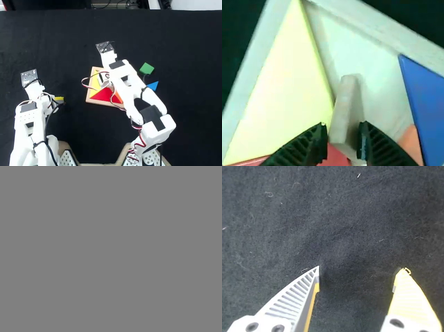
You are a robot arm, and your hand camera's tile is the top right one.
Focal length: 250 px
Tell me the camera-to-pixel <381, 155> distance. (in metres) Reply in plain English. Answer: About 0.102 m from the camera.
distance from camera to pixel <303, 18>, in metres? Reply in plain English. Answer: Maybe 0.124 m.
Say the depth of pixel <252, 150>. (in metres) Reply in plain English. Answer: It's about 0.140 m away.
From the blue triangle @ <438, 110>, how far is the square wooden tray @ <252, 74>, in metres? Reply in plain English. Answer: They're about 0.097 m apart.
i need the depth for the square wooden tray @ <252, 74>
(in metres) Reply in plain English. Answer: 0.132 m, roughly.
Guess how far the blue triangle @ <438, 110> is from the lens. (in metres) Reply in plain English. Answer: The camera is 0.127 m from the blue triangle @ <438, 110>.
